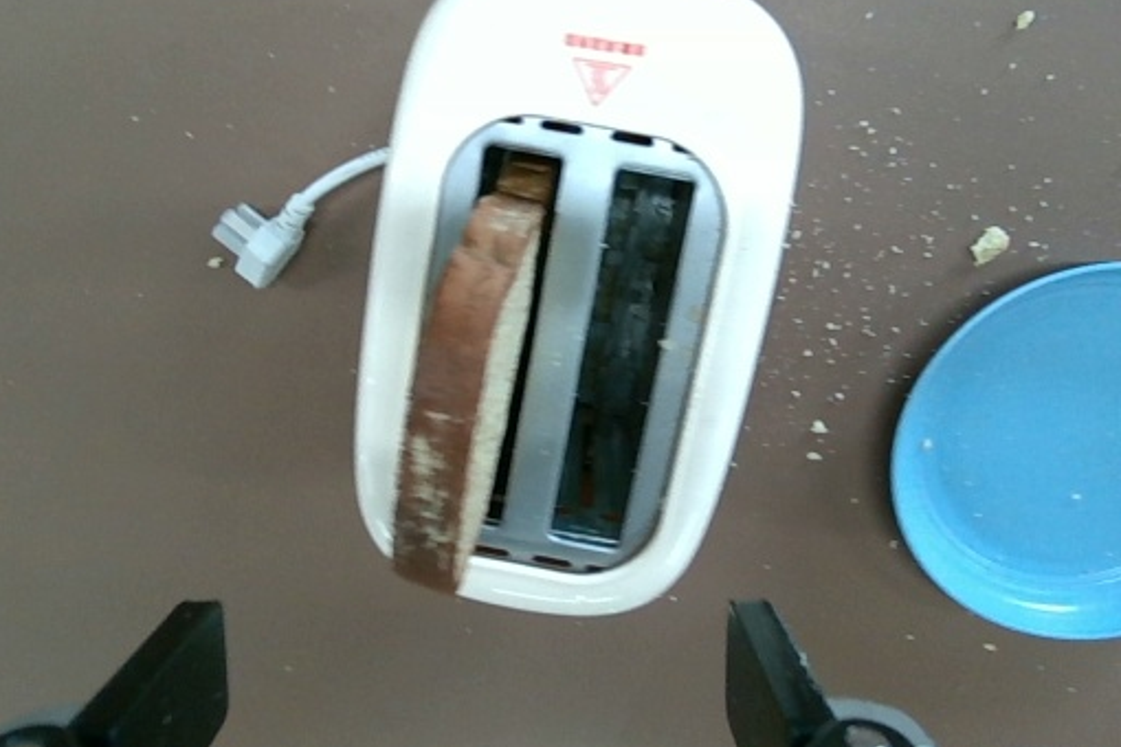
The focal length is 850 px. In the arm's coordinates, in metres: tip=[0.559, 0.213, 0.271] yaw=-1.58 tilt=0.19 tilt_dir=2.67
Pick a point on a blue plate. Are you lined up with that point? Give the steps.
Blue plate: pixel (1060, 453)
Going straight down, the gripper lands at: (533, 389)
Error right in the image ≈ 0.257 m
Error up in the image ≈ -0.091 m
Image right, in the arm's axes = (cos(yaw), sin(yaw)) = (cos(-1.58), sin(-1.58)) = (-0.009, -1.000)
Image up, in the arm's axes = (-sin(yaw), cos(yaw)) = (1.000, -0.009)
Move = error right × image right + error up × image up = 0.257 × (-0.009, -1.000) + (-0.091) × (1.000, -0.009) = (-0.093, -0.256) m
Target = tip + move = (0.559, 0.213) + (-0.093, -0.256) = (0.466, -0.043) m
Length of the move = √((-0.093)² + (-0.256)²) = 0.272 m
Lined up (within 0.02 m)? 0.272 ≥ 0.02, so no
